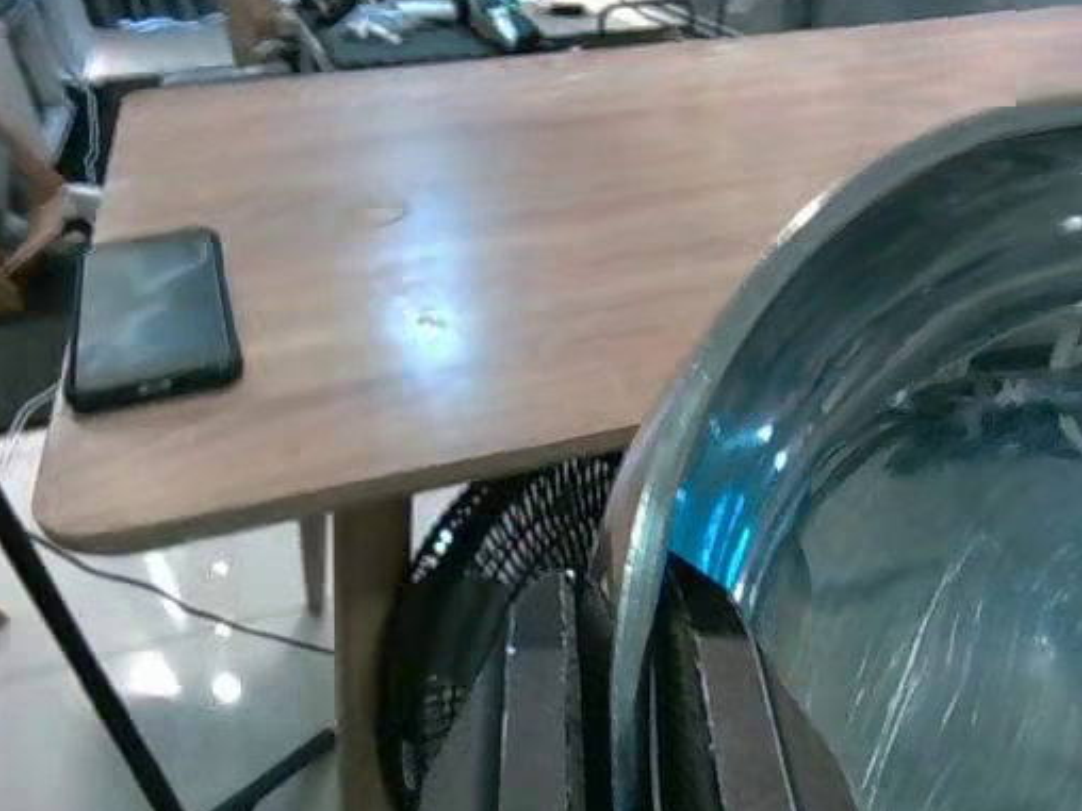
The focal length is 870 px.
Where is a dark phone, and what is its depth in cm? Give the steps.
Position in the image: (156, 318)
Endpoints: (73, 332), (228, 304)
Size in pixels = √((228 - 73)² + (332 - 304)²) = 158 px
True size ≈ 6.7 cm
Depth = focal length × true size / size in pixels = 870 × 6.7 / 158 = 36.9 cm
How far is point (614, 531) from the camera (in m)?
0.087
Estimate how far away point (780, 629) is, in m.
0.121
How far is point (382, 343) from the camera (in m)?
0.397
